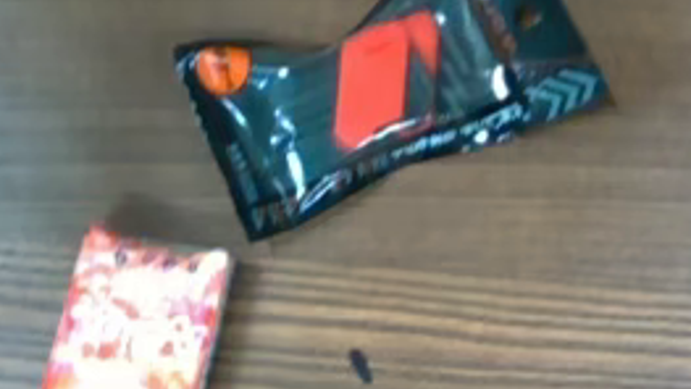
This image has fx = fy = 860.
Input: does point [426, 295] sit further than 10 cm away from the lens
True or false?
Output: true
Input: How far from the camera would you say point [53, 353] is? Tell me briefly.
Output: In this image, the depth of point [53, 353] is roughly 27.8 cm.
Input: what is distance of point [405, 67] to the camera
Tell me briefly.
Output: The camera is separated from point [405, 67] by 31.1 cm.
